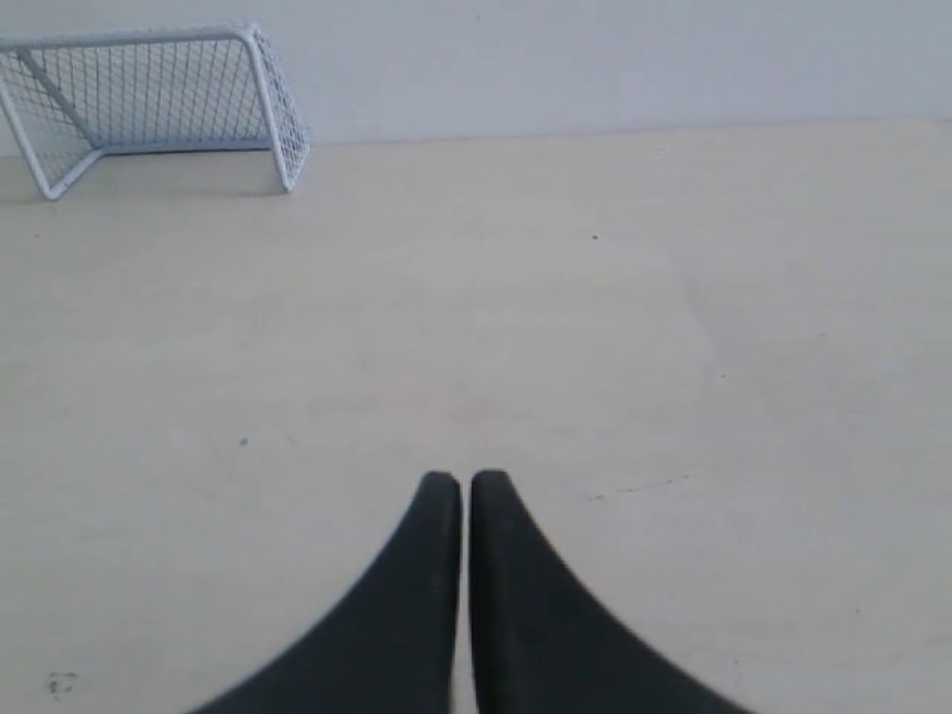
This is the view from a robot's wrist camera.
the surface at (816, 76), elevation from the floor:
4.3 cm
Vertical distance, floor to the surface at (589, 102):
3.0 cm
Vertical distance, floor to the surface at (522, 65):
6.4 cm
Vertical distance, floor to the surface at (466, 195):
0.0 cm
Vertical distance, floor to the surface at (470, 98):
3.8 cm
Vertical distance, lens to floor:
27.1 cm
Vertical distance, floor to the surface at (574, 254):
0.0 cm
